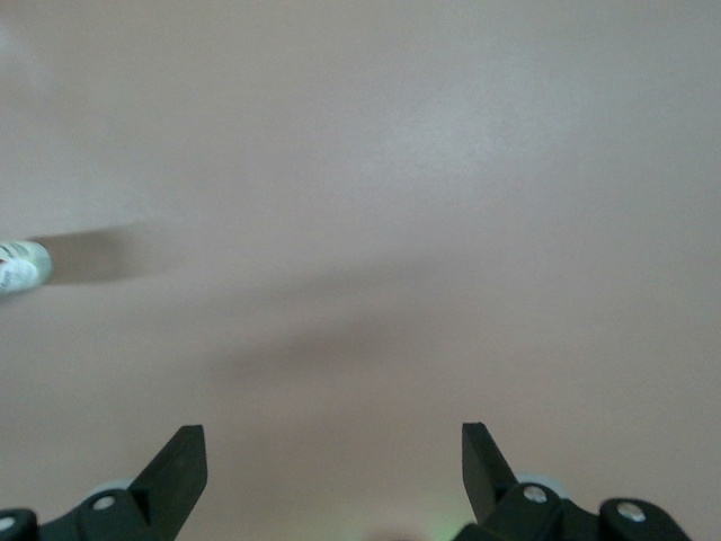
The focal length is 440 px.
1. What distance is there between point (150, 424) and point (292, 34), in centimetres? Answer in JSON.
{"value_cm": 62.5}
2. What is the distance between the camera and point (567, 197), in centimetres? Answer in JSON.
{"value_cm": 59.2}
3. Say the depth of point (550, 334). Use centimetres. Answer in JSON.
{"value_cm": 62.4}
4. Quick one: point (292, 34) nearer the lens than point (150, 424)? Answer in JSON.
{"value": true}
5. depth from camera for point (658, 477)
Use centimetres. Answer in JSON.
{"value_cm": 64.5}
